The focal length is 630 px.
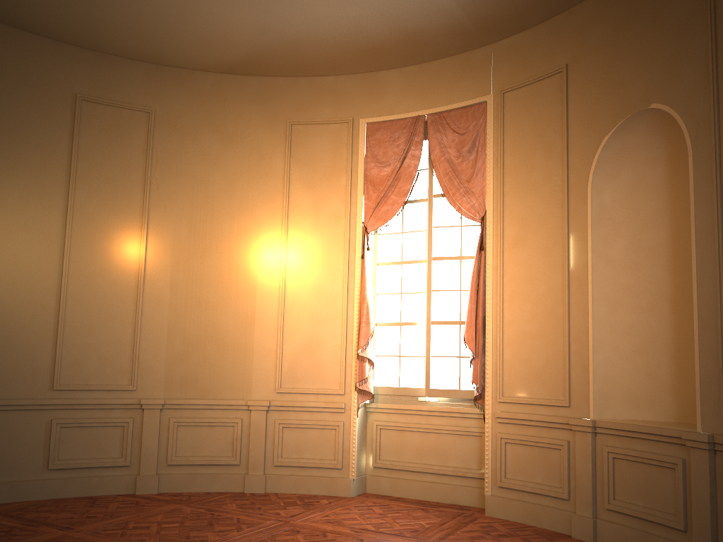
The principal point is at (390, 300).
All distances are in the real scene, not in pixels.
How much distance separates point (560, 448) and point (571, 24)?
348 cm

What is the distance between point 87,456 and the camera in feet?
19.1

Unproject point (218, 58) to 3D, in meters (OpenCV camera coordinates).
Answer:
(-1.71, -2.41, 6.23)

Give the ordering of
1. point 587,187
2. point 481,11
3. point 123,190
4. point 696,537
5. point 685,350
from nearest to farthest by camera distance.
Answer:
point 696,537 → point 685,350 → point 587,187 → point 481,11 → point 123,190

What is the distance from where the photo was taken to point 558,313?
16.6 feet

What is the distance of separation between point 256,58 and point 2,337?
138 inches

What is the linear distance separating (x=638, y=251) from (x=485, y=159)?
1648 mm

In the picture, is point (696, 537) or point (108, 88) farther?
point (108, 88)

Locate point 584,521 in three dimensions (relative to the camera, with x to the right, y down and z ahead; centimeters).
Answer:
(143, 164, 463)

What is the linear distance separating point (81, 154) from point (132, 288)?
1368mm

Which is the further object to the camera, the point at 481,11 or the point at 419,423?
the point at 419,423

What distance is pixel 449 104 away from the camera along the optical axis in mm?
6032

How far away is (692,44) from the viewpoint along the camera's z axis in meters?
4.13

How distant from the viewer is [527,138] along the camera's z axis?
5463 mm

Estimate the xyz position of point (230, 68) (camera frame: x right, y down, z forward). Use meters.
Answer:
(-1.65, -2.38, 6.45)

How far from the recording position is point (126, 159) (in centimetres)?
618

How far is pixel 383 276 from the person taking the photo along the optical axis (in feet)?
21.0

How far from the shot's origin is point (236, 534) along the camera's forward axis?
458cm

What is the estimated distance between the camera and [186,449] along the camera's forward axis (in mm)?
6104

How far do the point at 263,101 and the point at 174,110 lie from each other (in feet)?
2.94

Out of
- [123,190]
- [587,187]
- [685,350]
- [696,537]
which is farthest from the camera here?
[123,190]

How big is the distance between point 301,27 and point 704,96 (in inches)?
136

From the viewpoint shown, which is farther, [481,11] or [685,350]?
[481,11]
